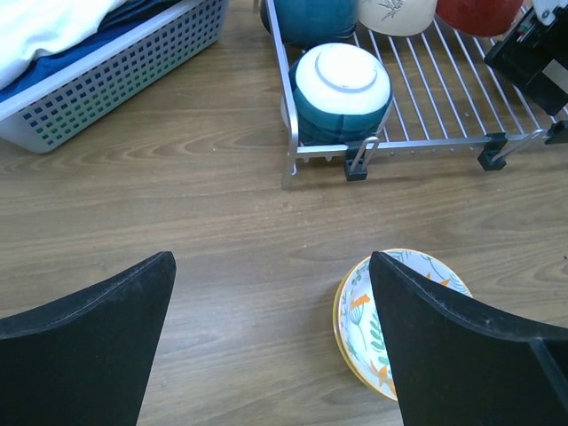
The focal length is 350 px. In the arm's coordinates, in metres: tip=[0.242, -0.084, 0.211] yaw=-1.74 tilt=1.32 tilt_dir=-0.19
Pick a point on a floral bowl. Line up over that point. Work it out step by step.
Floral bowl: at (356, 319)
Going straight down, the gripper lands at: (263, 328)
Error right in the image ~ 0.082 m
Error up in the image ~ 0.006 m
Image right, in the arm's axes = (cos(yaw), sin(yaw)) = (cos(-1.74), sin(-1.74)) = (-0.168, -0.986)
Image up, in the arm's axes = (-sin(yaw), cos(yaw)) = (0.986, -0.168)
Move = error right * image right + error up * image up = 0.082 * (-0.168, -0.986) + 0.006 * (0.986, -0.168) = (-0.008, -0.082) m
Target = tip + move = (0.242, -0.084) + (-0.008, -0.082) = (0.234, -0.166) m
Distance to move = sqrt((-0.008)**2 + (-0.082)**2) = 0.082 m
Lined up already (within 0.02 m)? 0.082 >= 0.02, so no
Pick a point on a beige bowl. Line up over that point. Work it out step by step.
Beige bowl: at (403, 18)
Going straight down, the gripper lands at: (263, 328)
Error right in the image ~ 0.160 m
Error up in the image ~ 0.357 m
Image right, in the arm's axes = (cos(yaw), sin(yaw)) = (cos(-1.74), sin(-1.74)) = (-0.168, -0.986)
Image up, in the arm's axes = (-sin(yaw), cos(yaw)) = (0.986, -0.168)
Move = error right * image right + error up * image up = 0.160 * (-0.168, -0.986) + 0.357 * (0.986, -0.168) = (0.325, -0.218) m
Target = tip + move = (0.242, -0.084) + (0.325, -0.218) = (0.567, -0.302) m
Distance to move = sqrt(0.325**2 + (-0.218)**2) = 0.391 m
Lined up already (within 0.02 m)? 0.391 >= 0.02, so no
